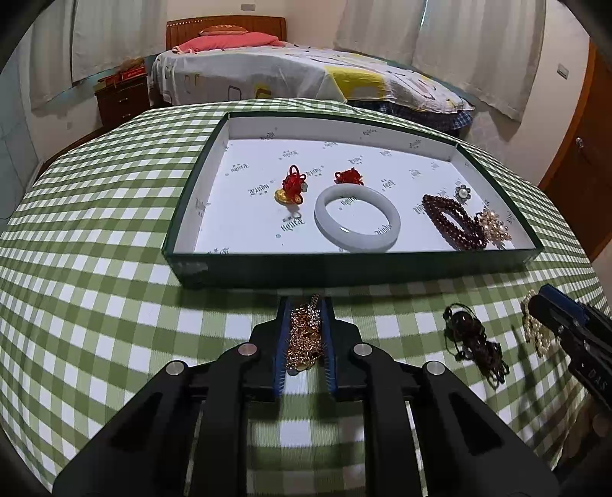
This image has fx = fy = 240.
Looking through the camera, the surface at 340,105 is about 42.1 cm away.
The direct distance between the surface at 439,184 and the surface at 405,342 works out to 21.0 cm.
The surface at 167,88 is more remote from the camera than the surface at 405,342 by 105.8 cm.
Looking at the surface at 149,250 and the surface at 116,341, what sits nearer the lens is the surface at 116,341.
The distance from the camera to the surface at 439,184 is 24.9 cm.
